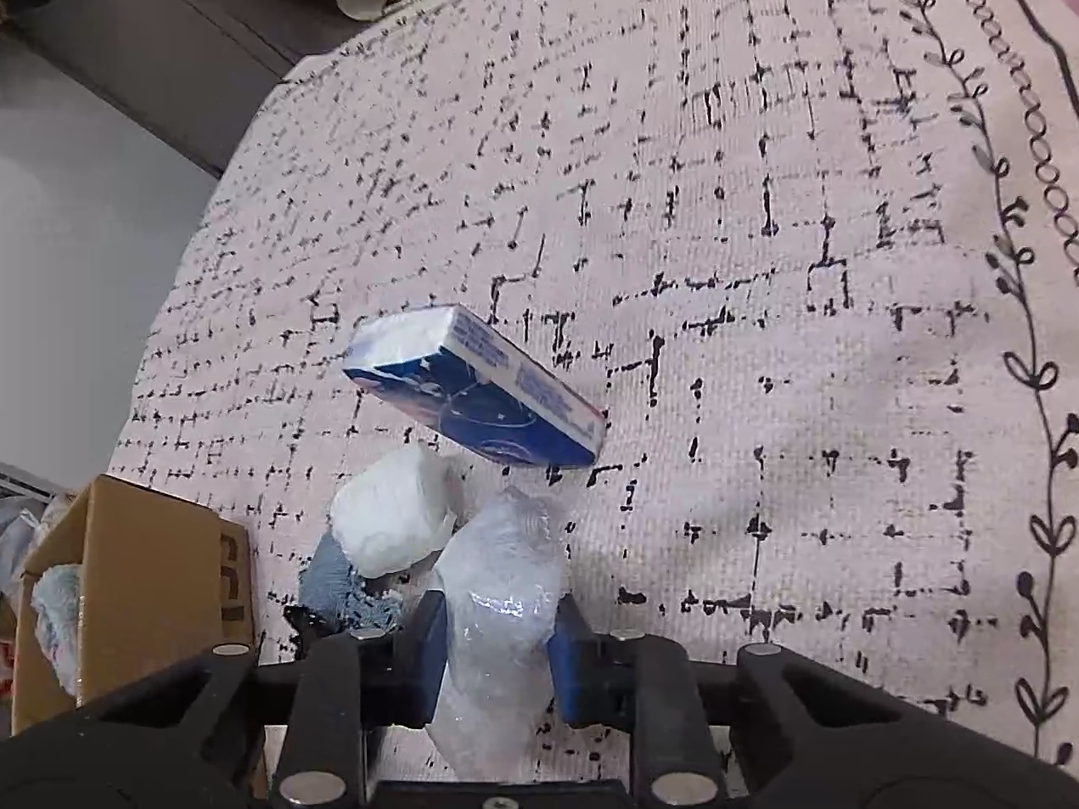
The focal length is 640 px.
[request] I'm curious how long the blue tissue pack is.
[reply] 8.5 cm
[request] Of the blue tissue pack and the box at 164,566, which is a longer way from the camera?
[reply] the box
